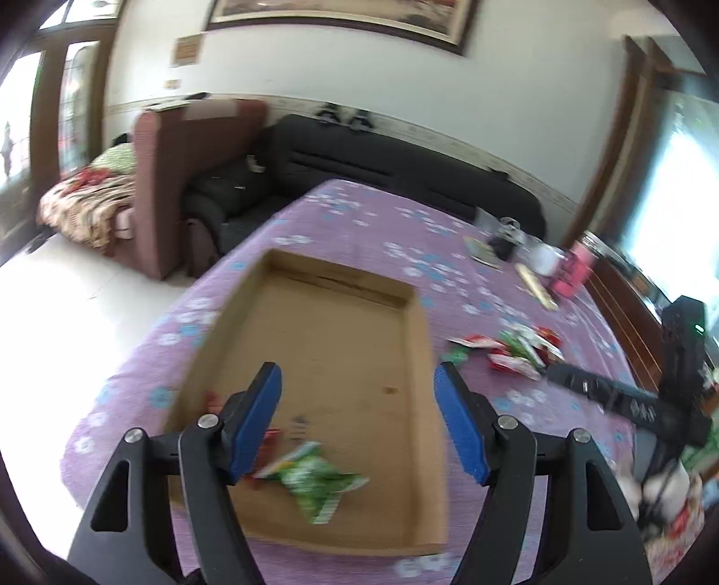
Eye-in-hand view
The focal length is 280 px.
nearer the camera? the spot at (288, 402) or the green snack packet seen at (315, 482)
Answer in a sentence.
Answer:
The green snack packet seen at (315, 482) is closer to the camera.
Estimate the distance between the camera and the pink container seen at (575, 270). Tell me briefly.
Answer:
Close to 51.6 centimetres.
please estimate depth for the shallow cardboard tray seen at (416, 360)
Answer in a sentence.
Answer:
That's 28.3 centimetres.
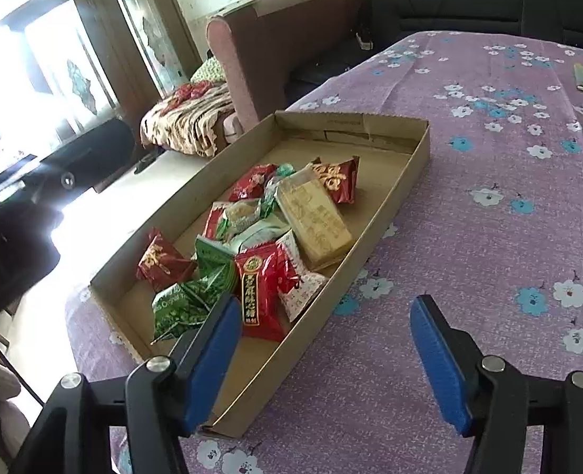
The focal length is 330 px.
nearer the camera? the purple flowered bench seen at (567, 227) or the spot at (201, 209)
Answer in a sentence.
Answer:
The purple flowered bench seen at (567, 227) is closer to the camera.
Estimate the distance between the camera and the spot at (230, 21). Tell me briefly.
Answer:
Close to 105.0 centimetres.
please estimate depth for the spot at (333, 436)
Answer in a sentence.
Answer:
That's 15.0 centimetres.
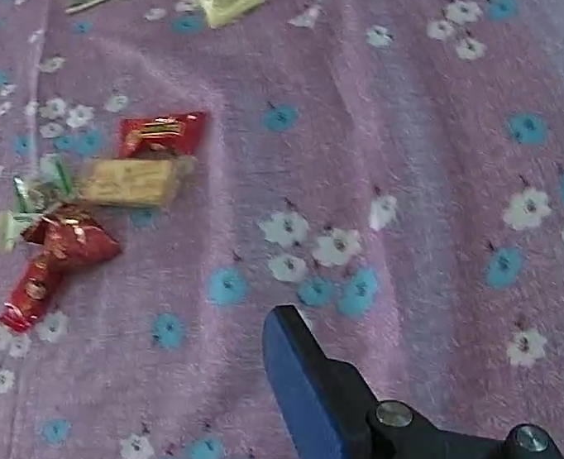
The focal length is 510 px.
nearer the camera? the red packet seen at (161, 135) or the bench seen at (422, 131)
Answer in a sentence.
Answer:
The bench is closer to the camera.
Estimate the distance between the camera and the spot at (498, 366). Tell me briefly.
Answer:
Close to 22.9 centimetres.
please estimate depth for the spot at (155, 371)
Answer in a sentence.
Answer:
That's 27.9 centimetres.
